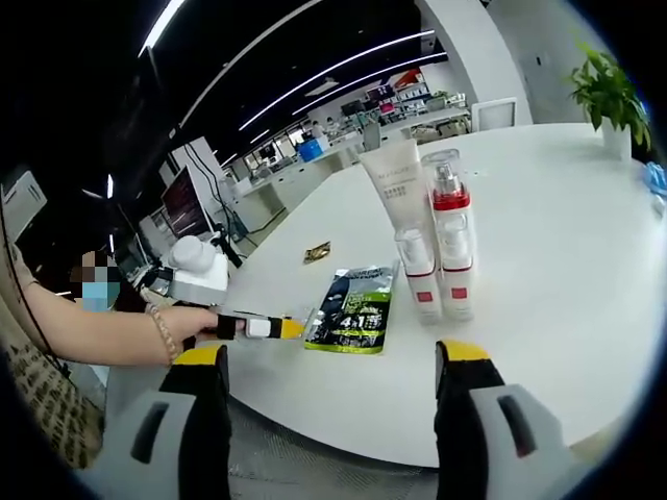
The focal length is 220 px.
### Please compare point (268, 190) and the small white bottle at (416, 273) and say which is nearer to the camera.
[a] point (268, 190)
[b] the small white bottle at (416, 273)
b

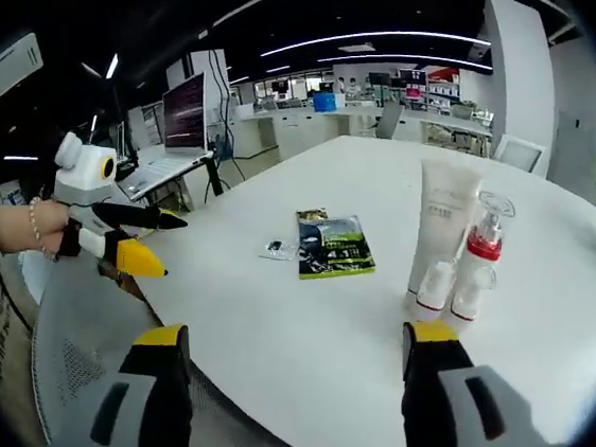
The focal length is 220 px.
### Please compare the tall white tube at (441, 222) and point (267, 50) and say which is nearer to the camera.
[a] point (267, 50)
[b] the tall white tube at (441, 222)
b

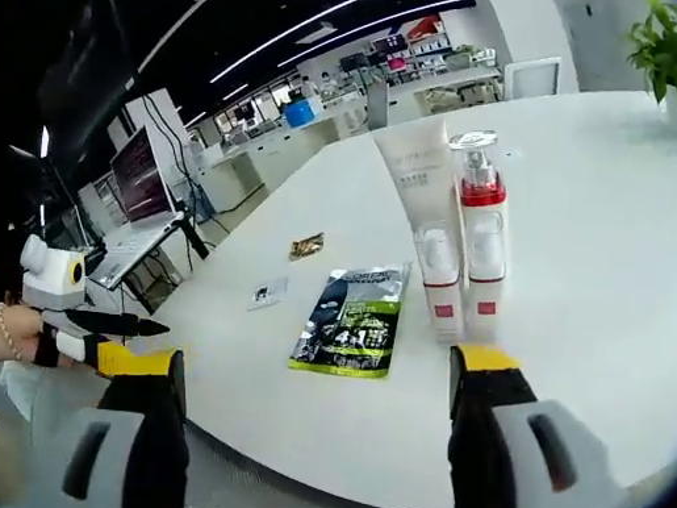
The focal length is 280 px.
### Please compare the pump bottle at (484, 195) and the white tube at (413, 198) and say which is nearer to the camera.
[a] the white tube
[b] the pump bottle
b

